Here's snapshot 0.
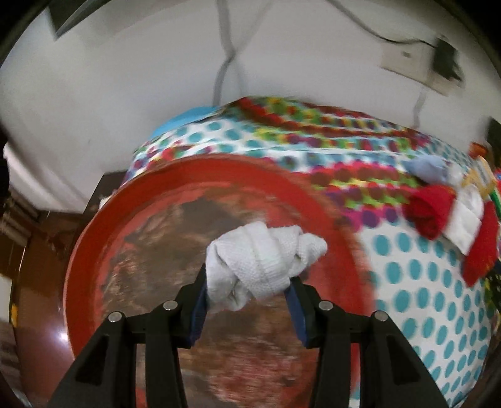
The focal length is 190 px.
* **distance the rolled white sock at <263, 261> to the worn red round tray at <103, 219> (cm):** 22
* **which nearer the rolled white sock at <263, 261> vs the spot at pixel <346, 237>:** rolled white sock at <263, 261>
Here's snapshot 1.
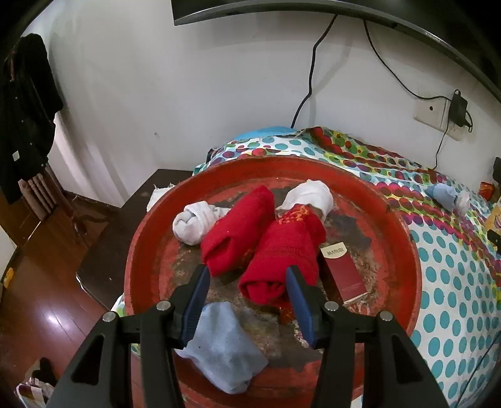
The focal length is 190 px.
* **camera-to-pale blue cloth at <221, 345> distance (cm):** 11
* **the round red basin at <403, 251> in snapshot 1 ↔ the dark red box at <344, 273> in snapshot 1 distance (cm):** 9
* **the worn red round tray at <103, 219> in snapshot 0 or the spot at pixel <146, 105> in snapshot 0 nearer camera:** worn red round tray at <103, 219> in snapshot 0
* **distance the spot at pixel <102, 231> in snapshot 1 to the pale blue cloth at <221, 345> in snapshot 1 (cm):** 55
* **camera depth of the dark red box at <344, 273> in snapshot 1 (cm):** 16
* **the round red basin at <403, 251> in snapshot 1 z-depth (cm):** 17
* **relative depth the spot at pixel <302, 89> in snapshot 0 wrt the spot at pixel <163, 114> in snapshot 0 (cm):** -7
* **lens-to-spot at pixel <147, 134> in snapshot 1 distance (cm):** 58
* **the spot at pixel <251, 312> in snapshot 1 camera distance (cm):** 17
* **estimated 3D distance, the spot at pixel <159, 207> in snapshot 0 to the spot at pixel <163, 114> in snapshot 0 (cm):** 25
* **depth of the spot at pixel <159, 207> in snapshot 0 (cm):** 23
